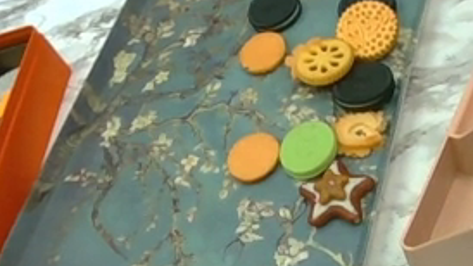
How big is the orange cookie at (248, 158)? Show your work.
Actual span ≈ 4.0 cm
Endpoints: (228, 158), (278, 158)
Span in pixels = 278 - 228 = 50 px
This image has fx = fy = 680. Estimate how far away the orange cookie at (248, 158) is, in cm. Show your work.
Distance from the camera = focal length · actual span / span in pixels = 680 · 4.0 / 50 = 54.4 cm
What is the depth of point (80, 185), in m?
0.589
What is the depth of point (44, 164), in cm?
62.7
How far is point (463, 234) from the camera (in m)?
0.346
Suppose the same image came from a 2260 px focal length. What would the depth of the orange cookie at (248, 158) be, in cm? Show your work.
Distance from the camera = focal length · actual span / span in pixels = 2260 · 4.0 / 50 = 180.8 cm
